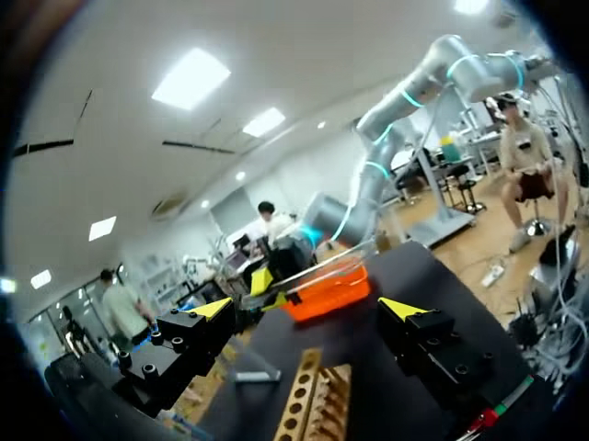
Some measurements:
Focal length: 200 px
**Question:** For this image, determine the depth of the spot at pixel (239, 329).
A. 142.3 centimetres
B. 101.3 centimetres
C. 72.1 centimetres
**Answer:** A. 142.3 centimetres

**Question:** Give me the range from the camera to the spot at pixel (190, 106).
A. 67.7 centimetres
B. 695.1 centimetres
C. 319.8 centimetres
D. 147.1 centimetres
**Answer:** D. 147.1 centimetres

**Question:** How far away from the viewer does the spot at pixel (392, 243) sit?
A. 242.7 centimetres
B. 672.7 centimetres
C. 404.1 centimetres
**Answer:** A. 242.7 centimetres

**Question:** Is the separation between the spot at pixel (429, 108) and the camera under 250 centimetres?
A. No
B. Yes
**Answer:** A. No

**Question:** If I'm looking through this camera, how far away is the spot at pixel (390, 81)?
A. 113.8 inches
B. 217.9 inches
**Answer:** A. 113.8 inches

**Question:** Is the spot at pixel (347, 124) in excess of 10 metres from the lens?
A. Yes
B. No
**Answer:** B. No

